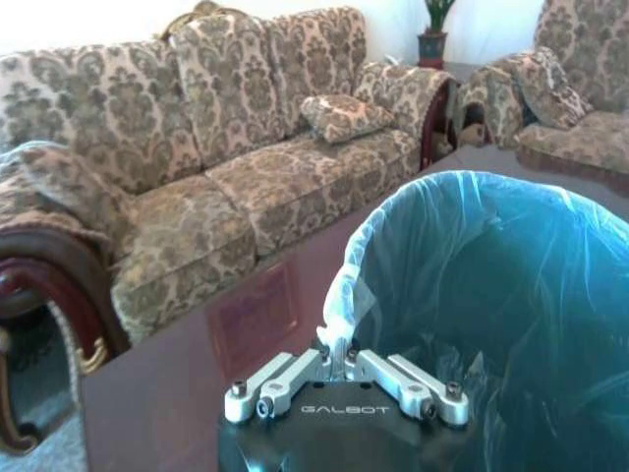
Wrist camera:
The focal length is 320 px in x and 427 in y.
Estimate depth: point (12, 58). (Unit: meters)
1.27 metres

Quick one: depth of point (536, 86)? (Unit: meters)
1.76 metres

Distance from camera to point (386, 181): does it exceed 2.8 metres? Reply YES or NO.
NO

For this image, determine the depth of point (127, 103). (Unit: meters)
1.49 metres

